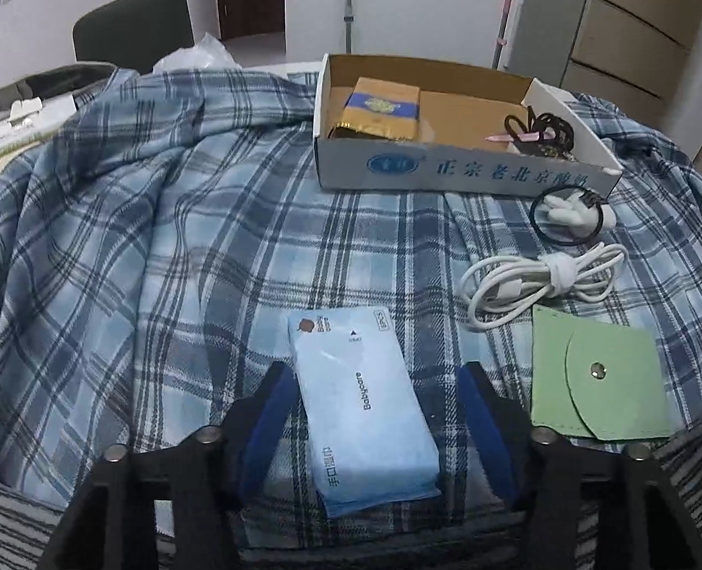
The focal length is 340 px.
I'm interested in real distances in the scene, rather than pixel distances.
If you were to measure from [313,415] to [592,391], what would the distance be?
0.133 metres

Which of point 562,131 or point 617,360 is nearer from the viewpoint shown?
point 617,360

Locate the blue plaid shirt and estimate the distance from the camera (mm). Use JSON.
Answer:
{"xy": [154, 250], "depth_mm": 191}

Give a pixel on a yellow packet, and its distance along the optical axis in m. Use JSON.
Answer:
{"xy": [382, 113], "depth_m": 0.212}

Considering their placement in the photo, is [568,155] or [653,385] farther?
[568,155]

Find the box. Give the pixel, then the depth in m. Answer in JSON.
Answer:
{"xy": [460, 171], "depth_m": 0.206}

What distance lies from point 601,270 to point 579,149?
6.70 inches

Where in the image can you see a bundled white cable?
(542,277)

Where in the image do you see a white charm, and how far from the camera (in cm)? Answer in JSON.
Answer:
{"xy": [569, 214], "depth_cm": 19.4}

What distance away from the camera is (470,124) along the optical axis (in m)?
0.286

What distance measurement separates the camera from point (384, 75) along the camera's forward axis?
310 mm

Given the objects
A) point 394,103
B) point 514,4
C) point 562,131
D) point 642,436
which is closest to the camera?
point 642,436

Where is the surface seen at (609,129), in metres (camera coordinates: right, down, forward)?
(0.302, -0.185, 0.286)

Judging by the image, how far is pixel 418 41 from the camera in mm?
1106

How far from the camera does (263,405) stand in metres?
0.089

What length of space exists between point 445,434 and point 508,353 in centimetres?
5.3

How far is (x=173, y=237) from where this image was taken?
0.641 feet

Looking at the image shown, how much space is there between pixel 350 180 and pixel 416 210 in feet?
0.154

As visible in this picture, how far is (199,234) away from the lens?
17.7 cm

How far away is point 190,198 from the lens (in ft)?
0.665

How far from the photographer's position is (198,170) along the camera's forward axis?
23.4 centimetres

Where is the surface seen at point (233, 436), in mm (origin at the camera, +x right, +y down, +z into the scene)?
(-30, 38, 76)

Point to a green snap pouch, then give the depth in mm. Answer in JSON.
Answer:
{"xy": [595, 377], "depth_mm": 135}
